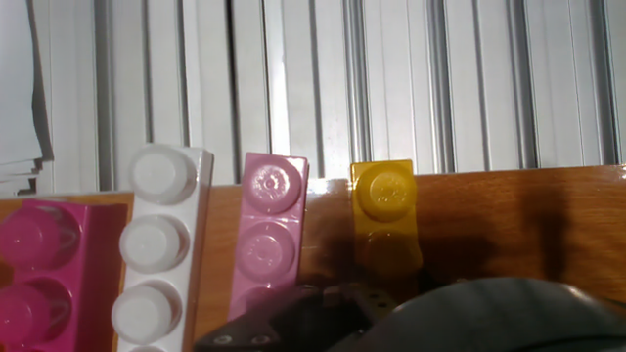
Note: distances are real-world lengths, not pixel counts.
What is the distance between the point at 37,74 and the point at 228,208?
0.421 ft

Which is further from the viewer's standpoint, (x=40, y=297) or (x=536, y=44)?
(x=536, y=44)

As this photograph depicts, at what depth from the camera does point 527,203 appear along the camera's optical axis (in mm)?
239

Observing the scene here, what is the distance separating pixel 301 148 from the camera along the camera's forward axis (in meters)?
0.24

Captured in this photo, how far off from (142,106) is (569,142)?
235mm

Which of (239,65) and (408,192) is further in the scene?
(239,65)

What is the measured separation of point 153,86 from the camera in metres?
0.24

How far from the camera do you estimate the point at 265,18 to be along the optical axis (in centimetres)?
24.6

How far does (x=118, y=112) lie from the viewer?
0.24 metres

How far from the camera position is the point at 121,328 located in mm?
195

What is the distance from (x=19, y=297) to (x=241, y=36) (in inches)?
6.43

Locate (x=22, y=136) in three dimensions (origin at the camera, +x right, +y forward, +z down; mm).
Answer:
(-154, 229, -21)

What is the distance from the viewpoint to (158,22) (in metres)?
0.25

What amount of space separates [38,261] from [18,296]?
15mm

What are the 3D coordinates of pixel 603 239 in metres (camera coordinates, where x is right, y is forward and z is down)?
(0.152, 0.238, 0.033)

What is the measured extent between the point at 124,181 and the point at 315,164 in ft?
0.34

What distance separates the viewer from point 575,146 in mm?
243

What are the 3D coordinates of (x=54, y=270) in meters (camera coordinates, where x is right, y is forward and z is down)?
(-0.117, 0.196, 0.041)

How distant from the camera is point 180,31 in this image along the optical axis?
24.6 centimetres

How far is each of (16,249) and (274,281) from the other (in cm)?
10.6

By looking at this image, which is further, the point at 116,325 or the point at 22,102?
the point at 22,102
